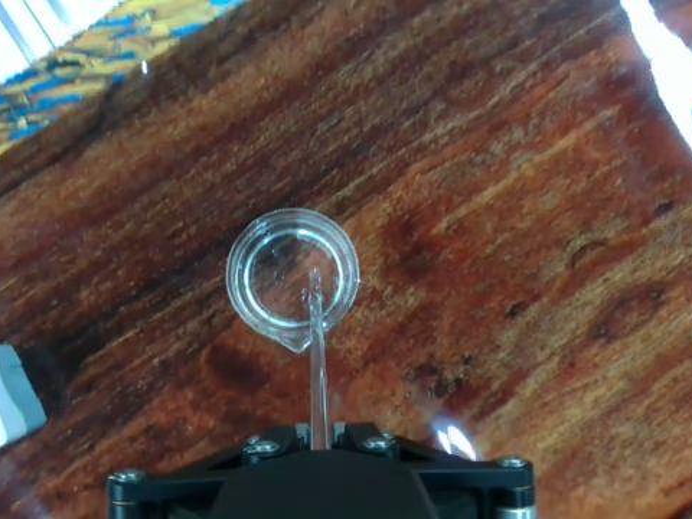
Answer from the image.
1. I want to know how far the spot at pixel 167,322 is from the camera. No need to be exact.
52 cm
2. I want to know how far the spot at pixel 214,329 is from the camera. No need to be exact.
52 cm
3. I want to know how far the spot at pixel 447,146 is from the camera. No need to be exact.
54 cm
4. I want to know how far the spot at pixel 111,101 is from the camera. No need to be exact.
52 cm
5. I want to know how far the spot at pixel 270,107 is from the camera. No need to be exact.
53 cm
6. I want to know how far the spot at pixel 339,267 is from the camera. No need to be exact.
50 cm
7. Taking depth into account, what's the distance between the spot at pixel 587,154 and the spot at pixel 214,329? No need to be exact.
34 cm
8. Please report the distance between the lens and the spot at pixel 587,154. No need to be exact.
55 cm
